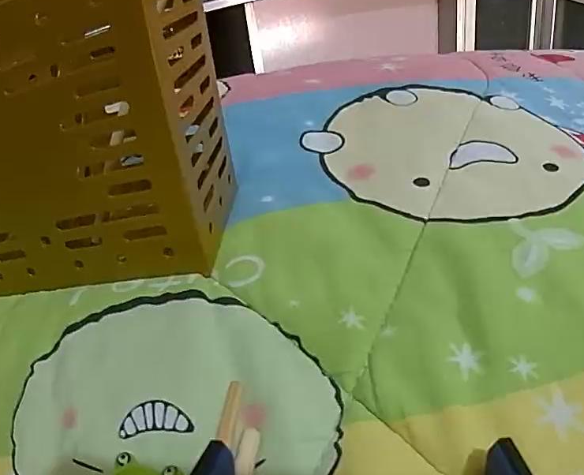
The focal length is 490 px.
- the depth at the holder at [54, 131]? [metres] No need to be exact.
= 0.17
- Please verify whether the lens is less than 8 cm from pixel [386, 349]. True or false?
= false
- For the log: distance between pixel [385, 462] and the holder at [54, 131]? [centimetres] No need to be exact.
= 16
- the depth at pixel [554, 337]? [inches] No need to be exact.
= 5
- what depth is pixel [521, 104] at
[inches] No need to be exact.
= 11
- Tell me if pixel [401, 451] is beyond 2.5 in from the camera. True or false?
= true
